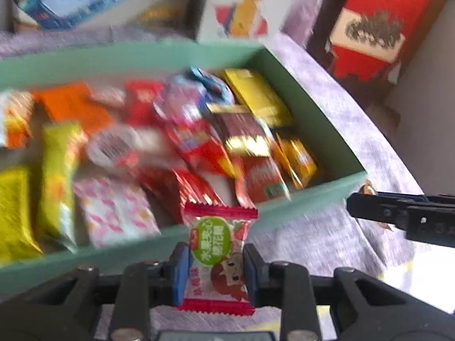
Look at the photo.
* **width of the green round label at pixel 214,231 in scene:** 0.7 inches.
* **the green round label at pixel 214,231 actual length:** 1.0 inches.
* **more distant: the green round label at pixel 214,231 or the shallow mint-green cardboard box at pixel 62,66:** The shallow mint-green cardboard box.
